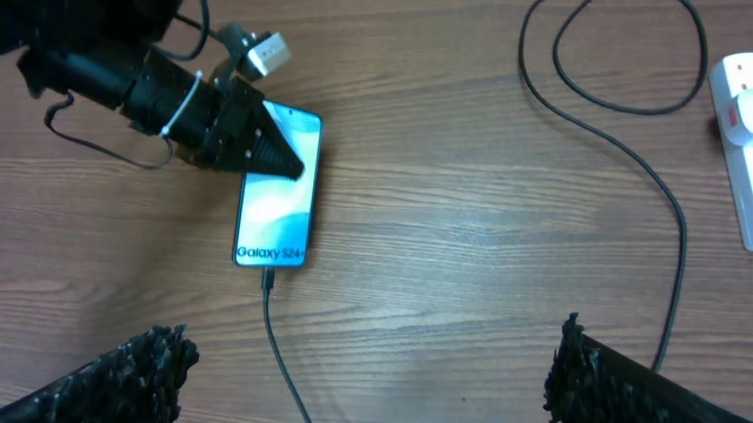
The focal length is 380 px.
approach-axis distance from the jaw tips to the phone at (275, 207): 27.0 centimetres.
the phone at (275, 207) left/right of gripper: Left.
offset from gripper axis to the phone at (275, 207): Left: 9.7 centimetres / down: 8.3 centimetres.
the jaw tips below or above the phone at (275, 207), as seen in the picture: Below.
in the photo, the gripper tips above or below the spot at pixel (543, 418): Above.
